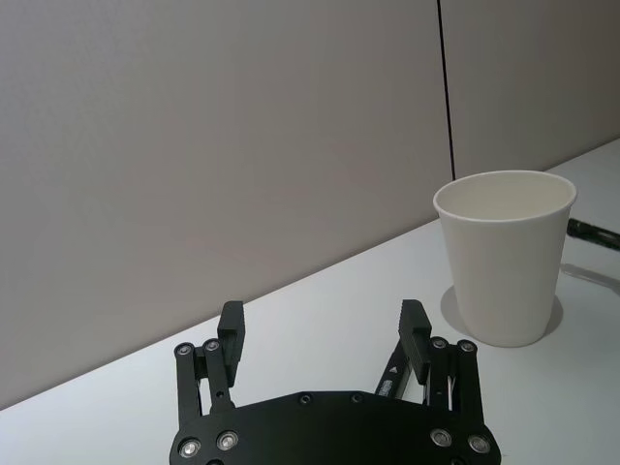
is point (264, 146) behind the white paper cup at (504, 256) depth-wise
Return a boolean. True
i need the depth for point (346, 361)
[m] 0.312 meters.
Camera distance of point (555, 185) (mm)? 257 millimeters.
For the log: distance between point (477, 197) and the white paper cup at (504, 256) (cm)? 7.5 centimeters.
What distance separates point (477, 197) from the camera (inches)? 11.9 inches.
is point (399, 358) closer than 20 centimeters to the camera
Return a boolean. False
